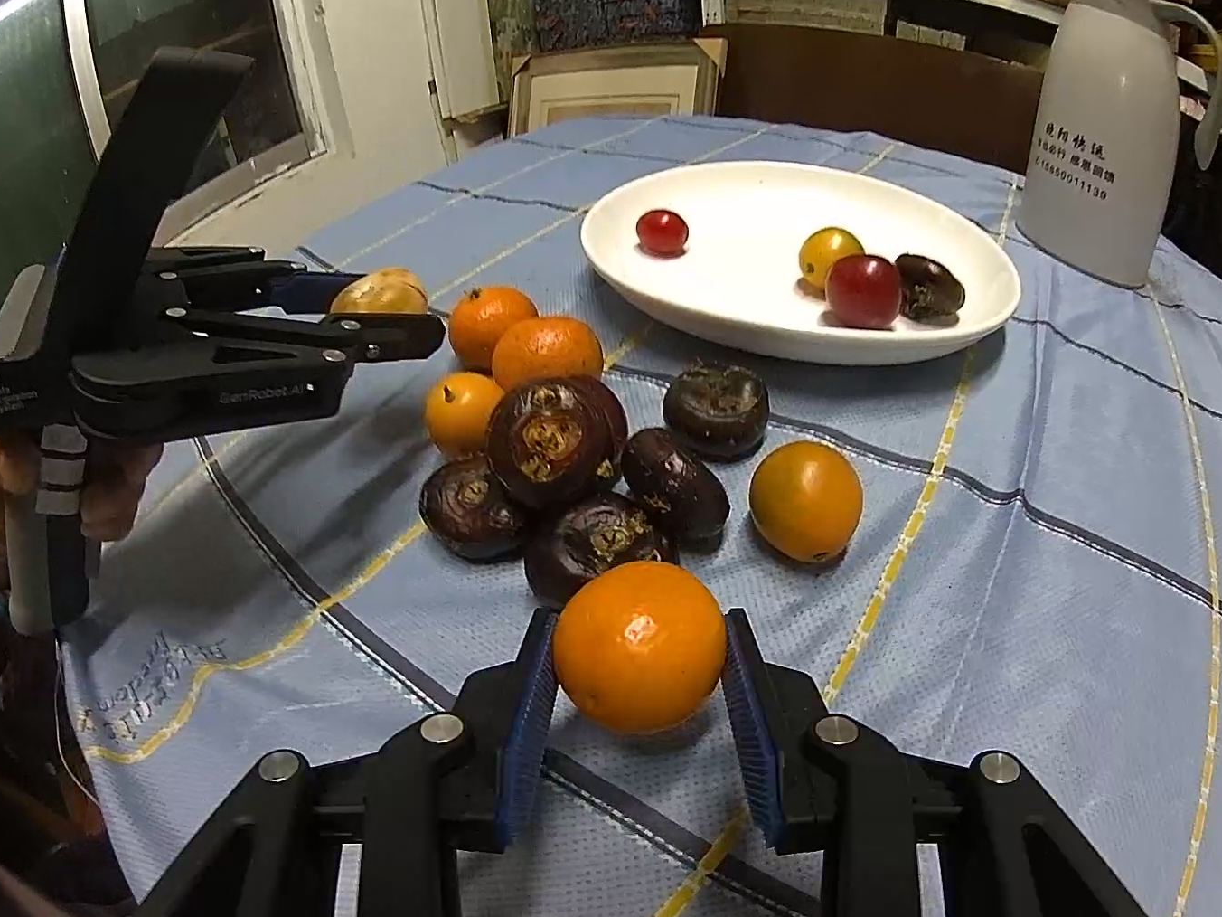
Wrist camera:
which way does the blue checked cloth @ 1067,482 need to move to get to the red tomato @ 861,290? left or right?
Left
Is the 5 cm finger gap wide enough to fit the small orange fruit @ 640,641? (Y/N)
Y
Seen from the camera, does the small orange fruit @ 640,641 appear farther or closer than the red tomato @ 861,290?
Closer
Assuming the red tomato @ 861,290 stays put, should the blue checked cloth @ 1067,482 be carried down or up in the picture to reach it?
Up
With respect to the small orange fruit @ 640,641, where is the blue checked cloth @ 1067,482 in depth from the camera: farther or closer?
Farther
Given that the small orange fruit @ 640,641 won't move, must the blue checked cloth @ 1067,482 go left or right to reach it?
Left
